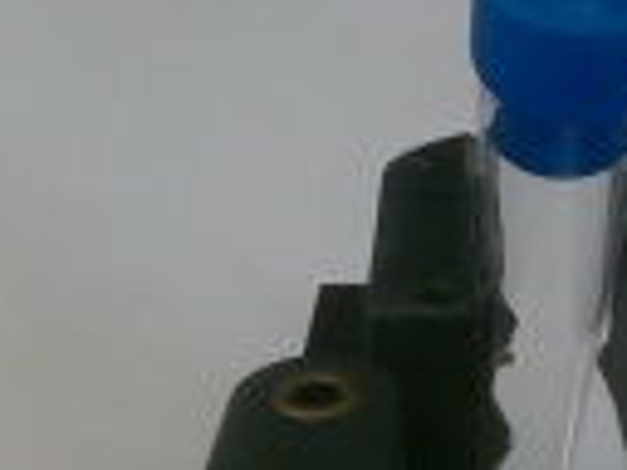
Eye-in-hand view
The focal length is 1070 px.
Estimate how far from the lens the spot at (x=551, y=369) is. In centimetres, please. 9.1
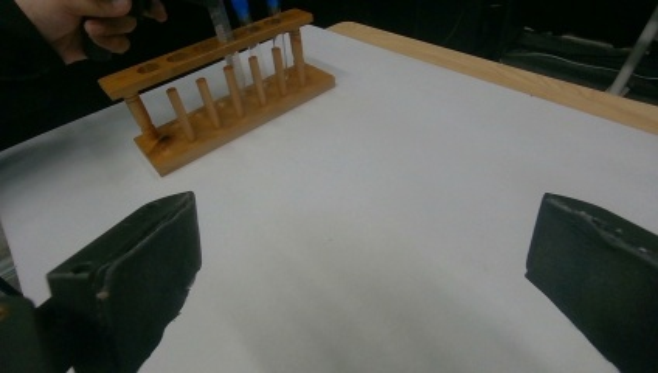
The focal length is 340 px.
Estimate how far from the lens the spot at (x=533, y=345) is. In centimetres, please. 20.2
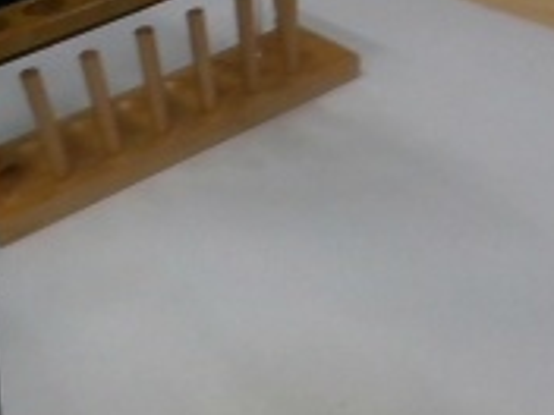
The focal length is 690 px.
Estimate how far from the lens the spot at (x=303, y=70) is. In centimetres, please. 41.8
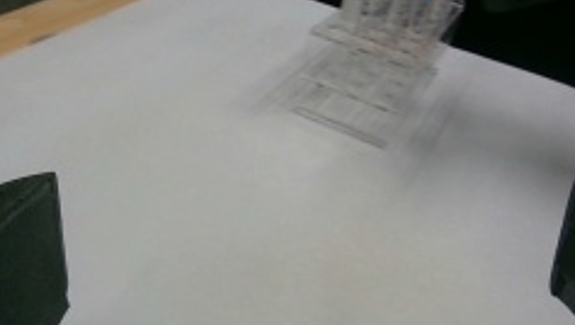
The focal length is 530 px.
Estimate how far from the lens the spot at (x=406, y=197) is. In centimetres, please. 36.6
